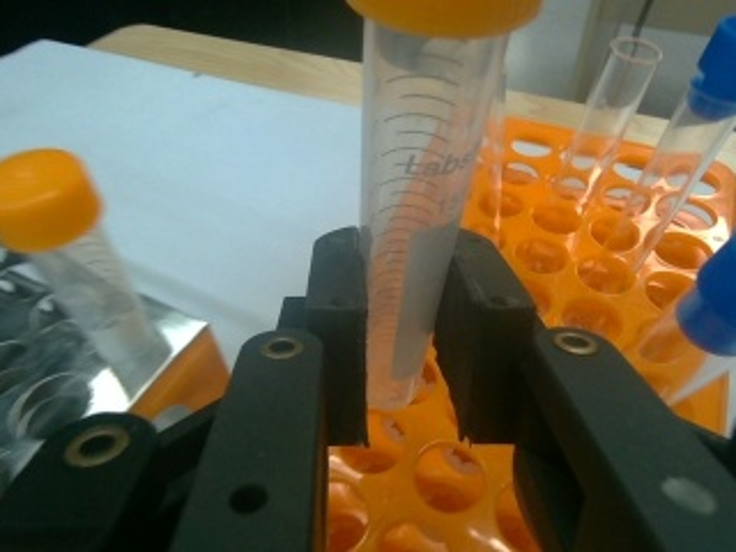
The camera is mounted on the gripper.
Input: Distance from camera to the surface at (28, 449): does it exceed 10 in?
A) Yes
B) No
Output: B
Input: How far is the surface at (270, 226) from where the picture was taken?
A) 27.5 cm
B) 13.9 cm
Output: A
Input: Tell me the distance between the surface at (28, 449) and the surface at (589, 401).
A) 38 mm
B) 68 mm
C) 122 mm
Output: C
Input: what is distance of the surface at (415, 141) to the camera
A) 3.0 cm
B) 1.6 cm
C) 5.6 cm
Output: C
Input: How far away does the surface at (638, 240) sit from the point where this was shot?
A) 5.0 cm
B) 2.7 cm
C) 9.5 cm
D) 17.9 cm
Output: D
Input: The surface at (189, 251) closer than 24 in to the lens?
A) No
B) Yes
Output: B
